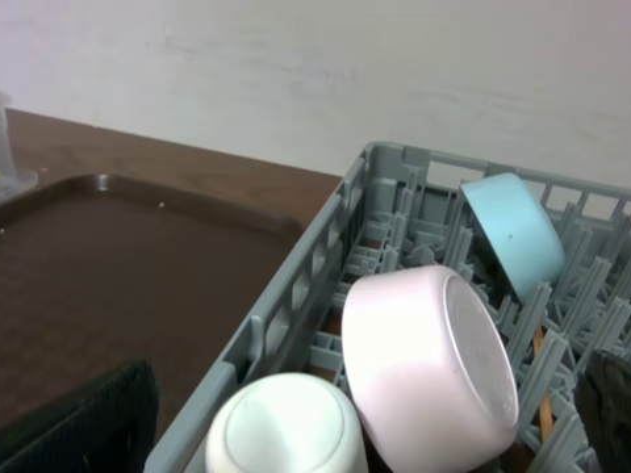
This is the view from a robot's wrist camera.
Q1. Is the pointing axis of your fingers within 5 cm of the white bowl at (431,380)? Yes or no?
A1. No

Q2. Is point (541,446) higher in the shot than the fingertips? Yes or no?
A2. No

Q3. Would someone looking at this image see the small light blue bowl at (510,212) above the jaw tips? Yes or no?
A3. Yes

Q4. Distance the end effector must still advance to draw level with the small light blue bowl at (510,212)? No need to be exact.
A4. 24 cm

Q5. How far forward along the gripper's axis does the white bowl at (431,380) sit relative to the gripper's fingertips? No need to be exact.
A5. 7 cm

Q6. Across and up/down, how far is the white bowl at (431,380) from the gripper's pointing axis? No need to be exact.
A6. Right 3 cm / down 7 cm

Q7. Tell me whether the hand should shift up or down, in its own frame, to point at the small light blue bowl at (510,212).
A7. Down

